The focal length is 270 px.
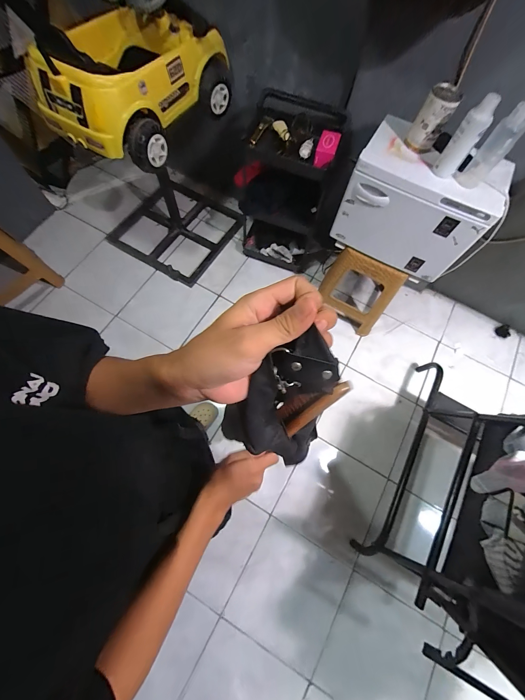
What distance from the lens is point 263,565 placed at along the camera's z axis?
1.149m

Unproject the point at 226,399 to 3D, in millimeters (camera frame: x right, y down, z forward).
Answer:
(-29, 39, 219)

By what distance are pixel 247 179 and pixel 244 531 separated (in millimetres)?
1616

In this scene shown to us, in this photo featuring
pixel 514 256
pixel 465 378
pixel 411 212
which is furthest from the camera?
pixel 465 378

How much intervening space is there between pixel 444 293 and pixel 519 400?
669mm

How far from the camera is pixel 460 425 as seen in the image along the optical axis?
3.818ft

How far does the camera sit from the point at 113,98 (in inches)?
32.26

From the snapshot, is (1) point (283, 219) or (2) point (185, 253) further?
(2) point (185, 253)

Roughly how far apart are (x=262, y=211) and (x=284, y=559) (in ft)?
5.106

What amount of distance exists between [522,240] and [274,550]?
65.72 inches

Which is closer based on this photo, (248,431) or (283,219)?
(248,431)

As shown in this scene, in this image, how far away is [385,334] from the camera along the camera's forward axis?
60.44 inches

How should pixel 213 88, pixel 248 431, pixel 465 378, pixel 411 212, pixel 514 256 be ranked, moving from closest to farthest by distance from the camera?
pixel 248 431
pixel 411 212
pixel 213 88
pixel 514 256
pixel 465 378

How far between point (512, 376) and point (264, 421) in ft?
6.009

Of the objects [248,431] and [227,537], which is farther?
[227,537]

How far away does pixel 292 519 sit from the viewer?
1.192 metres

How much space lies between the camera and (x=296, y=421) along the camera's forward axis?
397mm

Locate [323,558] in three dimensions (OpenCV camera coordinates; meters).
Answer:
(0.255, 0.872, 1.142)

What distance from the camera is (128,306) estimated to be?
4.934 feet

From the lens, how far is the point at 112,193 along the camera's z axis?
1665 mm

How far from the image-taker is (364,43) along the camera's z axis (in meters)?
0.961

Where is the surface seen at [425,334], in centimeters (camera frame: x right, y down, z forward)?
(92.1, -8.6, 154.2)

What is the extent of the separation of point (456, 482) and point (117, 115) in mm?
1503
